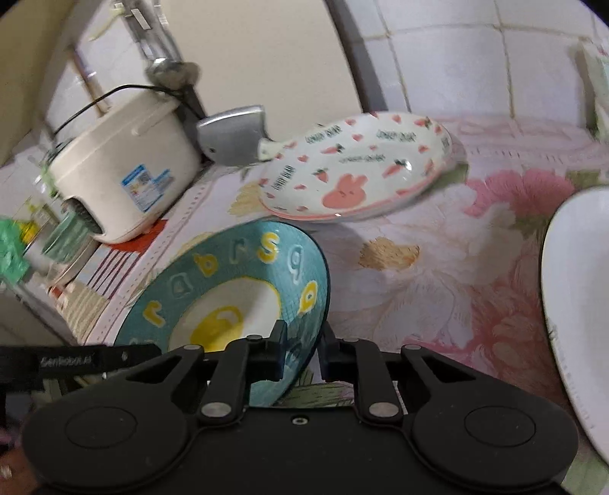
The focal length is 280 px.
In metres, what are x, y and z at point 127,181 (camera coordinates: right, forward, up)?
(-0.269, 0.370, 0.130)

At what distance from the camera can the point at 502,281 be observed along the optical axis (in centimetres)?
15.3

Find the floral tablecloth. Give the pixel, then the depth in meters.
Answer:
(437, 289), 0.173 meters

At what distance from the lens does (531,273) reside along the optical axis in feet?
0.47

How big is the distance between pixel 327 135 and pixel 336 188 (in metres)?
0.11

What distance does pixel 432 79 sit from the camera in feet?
0.94

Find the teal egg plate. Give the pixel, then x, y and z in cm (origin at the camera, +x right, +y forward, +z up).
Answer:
(243,281), at (-4.4, 22.3, -1.4)

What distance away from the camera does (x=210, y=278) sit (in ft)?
0.77

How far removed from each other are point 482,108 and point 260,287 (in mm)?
369

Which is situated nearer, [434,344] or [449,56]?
[434,344]

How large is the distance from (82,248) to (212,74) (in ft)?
1.50

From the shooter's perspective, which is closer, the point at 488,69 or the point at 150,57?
the point at 488,69

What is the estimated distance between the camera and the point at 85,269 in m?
0.47

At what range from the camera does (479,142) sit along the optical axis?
25.3 centimetres

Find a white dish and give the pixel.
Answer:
(578,304)

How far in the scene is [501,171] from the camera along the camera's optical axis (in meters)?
0.21

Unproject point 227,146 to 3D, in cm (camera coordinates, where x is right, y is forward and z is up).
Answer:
(-12.1, 44.0, 20.0)

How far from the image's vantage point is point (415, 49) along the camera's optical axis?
26.5 cm

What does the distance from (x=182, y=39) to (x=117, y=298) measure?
425mm

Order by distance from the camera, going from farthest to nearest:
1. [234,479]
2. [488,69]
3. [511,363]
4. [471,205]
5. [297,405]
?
[488,69], [471,205], [297,405], [511,363], [234,479]
